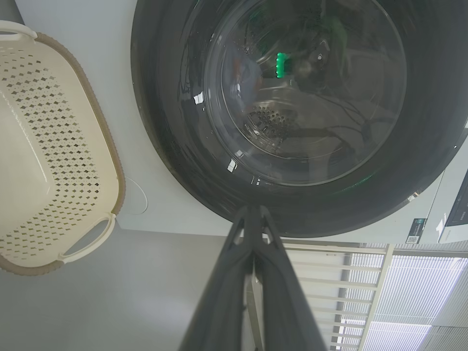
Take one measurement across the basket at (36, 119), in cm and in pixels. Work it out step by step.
True size ≈ 30.1 cm
Endpoints: (36, 33), (36, 274)
Apparent size = 274 − 33 = 241 px
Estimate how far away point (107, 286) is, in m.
0.546
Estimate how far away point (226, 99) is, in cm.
37.6
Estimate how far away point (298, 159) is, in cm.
39.7
